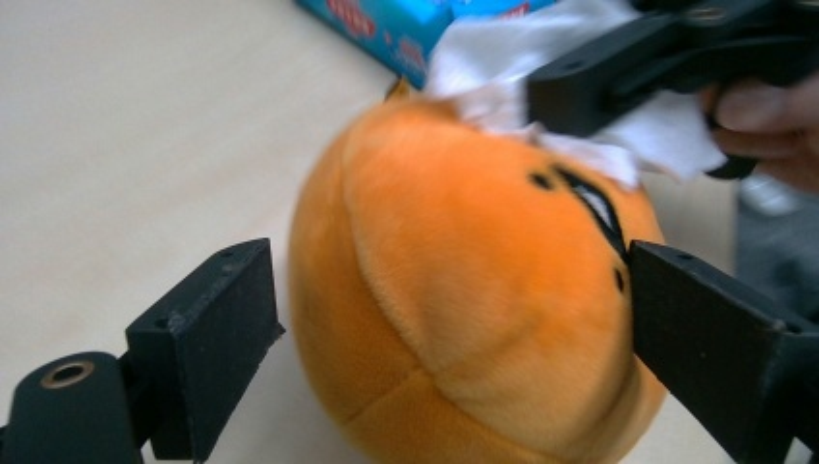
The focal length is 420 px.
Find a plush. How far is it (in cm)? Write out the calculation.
Pixel: (454, 290)
Edges: (290, 277), (626, 277)
Apparent span = 626 - 290 = 336 px
Real span: about 7.0 cm
Depth = focal length * real span / apparent span = 420 * 7.0 / 336 = 8.8 cm
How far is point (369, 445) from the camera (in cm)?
9.4
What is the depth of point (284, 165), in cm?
22.8
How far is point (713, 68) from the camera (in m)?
0.109
